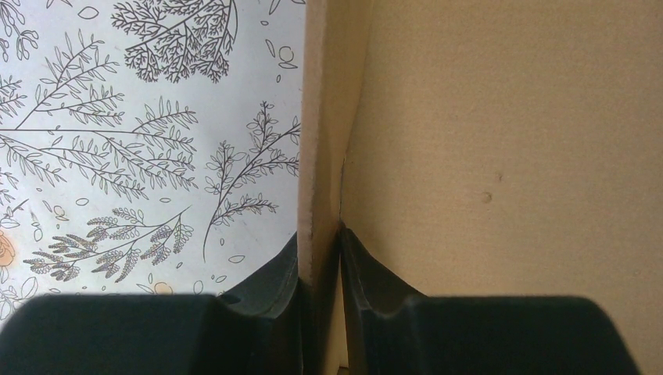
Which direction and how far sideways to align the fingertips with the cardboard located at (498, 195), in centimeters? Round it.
Right by 7 centimeters.
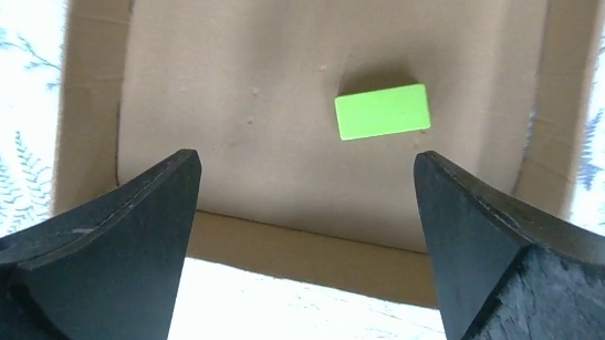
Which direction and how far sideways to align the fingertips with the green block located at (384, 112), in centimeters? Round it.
Right by 4 centimeters.
